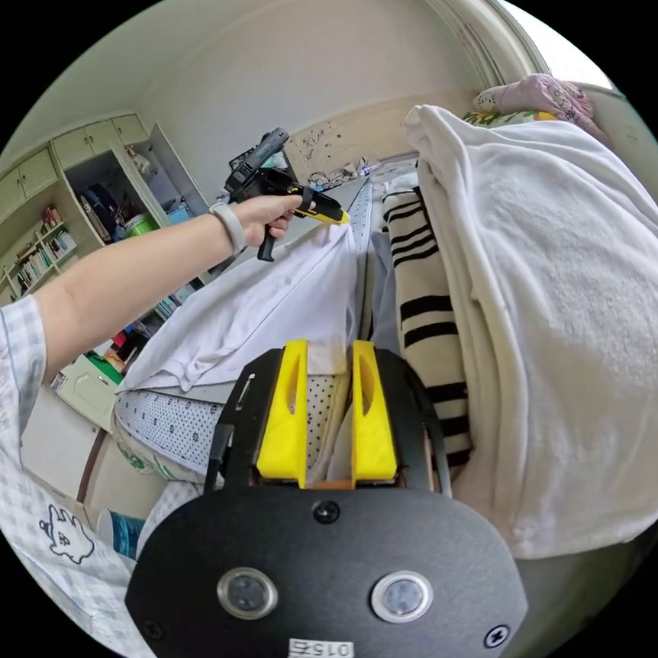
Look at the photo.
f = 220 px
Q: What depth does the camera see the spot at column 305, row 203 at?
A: approx. 0.336 m
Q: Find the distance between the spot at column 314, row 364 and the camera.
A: approx. 0.220 m
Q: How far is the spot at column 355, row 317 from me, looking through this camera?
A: approx. 0.249 m
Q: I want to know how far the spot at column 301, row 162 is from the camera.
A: approx. 1.941 m
